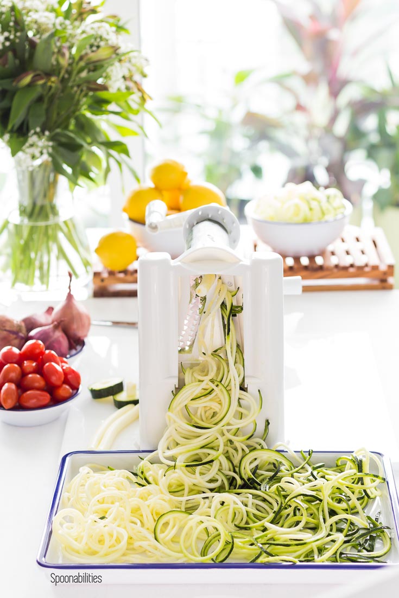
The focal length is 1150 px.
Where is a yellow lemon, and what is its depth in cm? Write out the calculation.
Position in the image: (201, 196)
Edges: (181, 198), (222, 193)
Size in the image = √((222 - 181)² + (198 - 193)²) = 41 px
True size ≈ 6.4 cm
Depth = focal length · true size / size in the image = 1150 · 6.4 / 41 = 179.5 cm
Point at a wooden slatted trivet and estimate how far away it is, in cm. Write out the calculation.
Position in the image: (316, 271)
Edges: (93, 281), (392, 259)
Size in the image = √((392 - 93)² + (281 - 259)²) = 300 px
True size ≈ 48.0 cm
Depth = focal length · true size / size in the image = 1150 · 48.0 / 300 = 184.0 cm
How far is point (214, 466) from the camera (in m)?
1.33
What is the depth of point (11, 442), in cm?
144.2
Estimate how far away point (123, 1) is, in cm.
210.0
